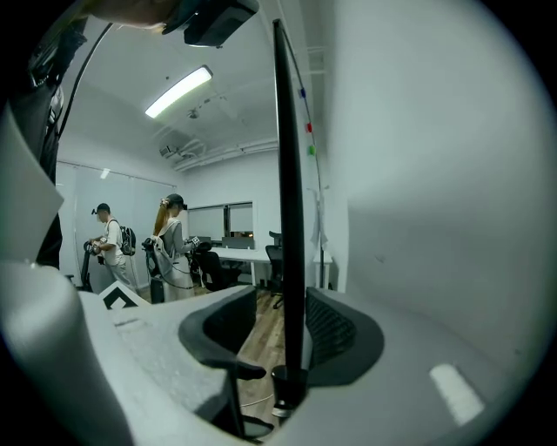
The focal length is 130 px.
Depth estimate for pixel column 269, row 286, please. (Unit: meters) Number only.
2.60
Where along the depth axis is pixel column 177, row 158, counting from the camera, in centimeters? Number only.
264
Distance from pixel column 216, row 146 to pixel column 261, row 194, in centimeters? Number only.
172
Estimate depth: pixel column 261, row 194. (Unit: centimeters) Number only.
265
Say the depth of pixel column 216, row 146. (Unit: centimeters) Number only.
274
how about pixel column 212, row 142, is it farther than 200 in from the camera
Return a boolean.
False
